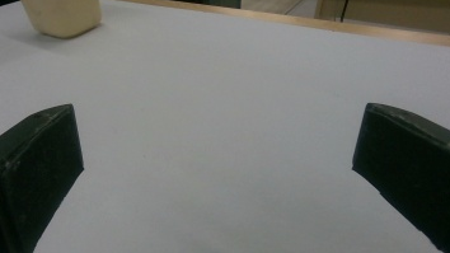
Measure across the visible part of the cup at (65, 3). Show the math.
Actual size ≈ 10.3 cm
Edge pixels: (22, 3), (99, 3)
Size in the image = 99 - 22 = 77 px
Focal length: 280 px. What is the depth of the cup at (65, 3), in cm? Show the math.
Depth = focal length * actual size / size in the image = 280 * 10.3 / 77 = 37.5 cm
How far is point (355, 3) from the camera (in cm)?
135.0
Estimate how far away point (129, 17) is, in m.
0.46
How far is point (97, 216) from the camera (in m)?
0.17
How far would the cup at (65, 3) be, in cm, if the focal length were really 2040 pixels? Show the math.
Depth = focal length * actual size / size in the image = 2040 * 10.3 / 77 = 272.9 cm
